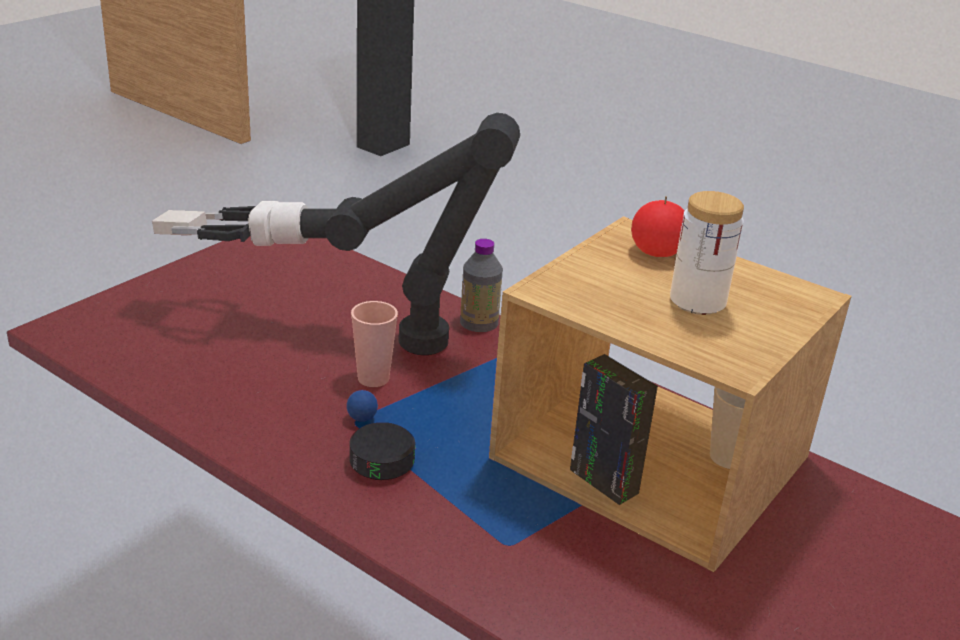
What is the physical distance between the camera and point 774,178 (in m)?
4.352

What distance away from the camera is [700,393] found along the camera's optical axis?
9.831 feet

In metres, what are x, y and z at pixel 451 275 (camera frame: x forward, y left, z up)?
(3.491, 0.091, 0.143)

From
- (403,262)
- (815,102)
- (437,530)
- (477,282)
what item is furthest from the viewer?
(815,102)

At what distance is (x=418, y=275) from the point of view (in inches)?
62.30

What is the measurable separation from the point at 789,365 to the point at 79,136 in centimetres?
369.4

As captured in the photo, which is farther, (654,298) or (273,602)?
(273,602)

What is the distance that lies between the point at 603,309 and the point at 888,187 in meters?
3.433

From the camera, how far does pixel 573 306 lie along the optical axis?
4.246 feet

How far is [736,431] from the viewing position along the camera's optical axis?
55.15 inches

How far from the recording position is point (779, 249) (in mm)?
3801

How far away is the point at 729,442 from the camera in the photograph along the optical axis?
1.415 metres

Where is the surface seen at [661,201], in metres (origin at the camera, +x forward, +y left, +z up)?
(1.400, -0.234, 0.153)

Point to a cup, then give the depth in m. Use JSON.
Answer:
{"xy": [374, 341], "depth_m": 1.520}

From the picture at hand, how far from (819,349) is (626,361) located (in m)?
1.796

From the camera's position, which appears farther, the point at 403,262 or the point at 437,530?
the point at 403,262

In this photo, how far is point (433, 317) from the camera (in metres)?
1.634

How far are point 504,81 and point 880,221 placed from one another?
1934mm
